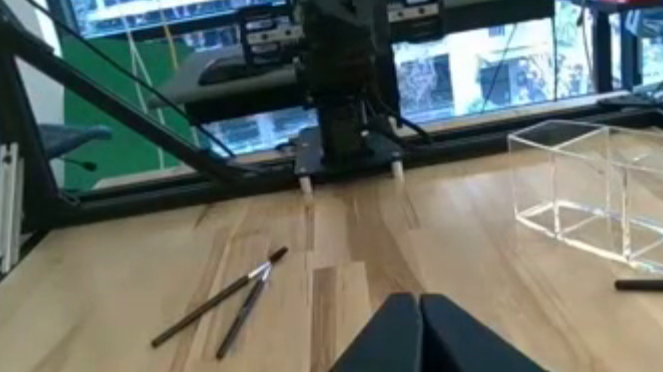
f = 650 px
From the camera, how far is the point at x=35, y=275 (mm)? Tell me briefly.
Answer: The camera is 653 millimeters from the point at x=35, y=275.
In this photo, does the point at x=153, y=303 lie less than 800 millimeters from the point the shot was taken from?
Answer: Yes.
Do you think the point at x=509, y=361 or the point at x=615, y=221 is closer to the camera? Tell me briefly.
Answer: the point at x=509, y=361
